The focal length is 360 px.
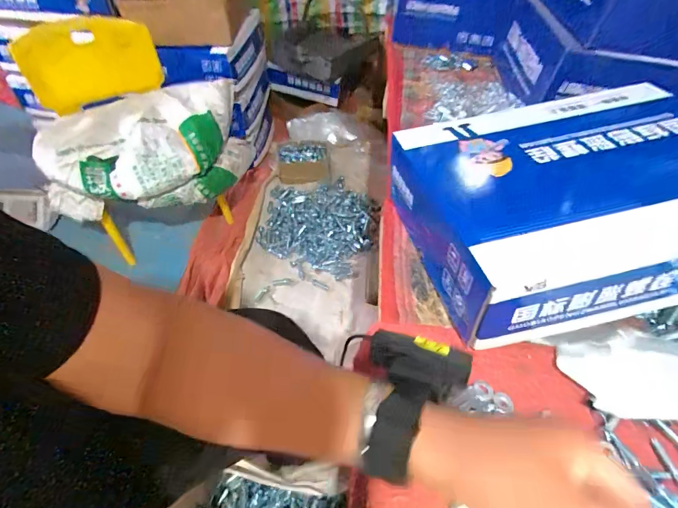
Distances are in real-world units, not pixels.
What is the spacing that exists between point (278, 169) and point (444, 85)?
598mm

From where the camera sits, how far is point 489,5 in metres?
0.943

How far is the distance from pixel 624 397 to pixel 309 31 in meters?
1.600

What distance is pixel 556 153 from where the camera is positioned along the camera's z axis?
0.451m

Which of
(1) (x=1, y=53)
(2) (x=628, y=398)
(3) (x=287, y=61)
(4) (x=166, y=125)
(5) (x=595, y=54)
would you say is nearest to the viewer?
(2) (x=628, y=398)

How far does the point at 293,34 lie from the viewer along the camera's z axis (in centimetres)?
153.3

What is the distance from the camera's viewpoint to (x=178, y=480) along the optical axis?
38.8 centimetres

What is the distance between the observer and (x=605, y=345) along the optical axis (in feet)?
1.314

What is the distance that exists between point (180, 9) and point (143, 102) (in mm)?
372

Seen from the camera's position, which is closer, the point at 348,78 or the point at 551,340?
the point at 551,340

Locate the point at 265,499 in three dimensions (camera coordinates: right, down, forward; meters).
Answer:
(-0.129, 0.435, 0.639)

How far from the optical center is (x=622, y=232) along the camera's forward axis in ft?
1.195

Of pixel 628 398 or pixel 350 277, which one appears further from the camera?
pixel 350 277

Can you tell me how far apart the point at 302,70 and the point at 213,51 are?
1.413 ft

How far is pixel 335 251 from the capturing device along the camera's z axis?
1.054 m

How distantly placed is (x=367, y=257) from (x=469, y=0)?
720mm

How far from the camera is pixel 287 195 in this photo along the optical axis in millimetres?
1212

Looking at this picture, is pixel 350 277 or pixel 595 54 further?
pixel 350 277

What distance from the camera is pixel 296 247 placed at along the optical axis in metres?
1.068

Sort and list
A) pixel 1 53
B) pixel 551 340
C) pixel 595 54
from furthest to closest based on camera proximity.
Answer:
1. pixel 1 53
2. pixel 595 54
3. pixel 551 340

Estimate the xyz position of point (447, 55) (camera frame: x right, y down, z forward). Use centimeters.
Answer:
(30.4, -55.4, 101.0)

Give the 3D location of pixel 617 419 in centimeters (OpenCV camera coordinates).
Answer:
(28.5, 17.0, 37.1)

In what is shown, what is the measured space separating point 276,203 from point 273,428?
997 mm
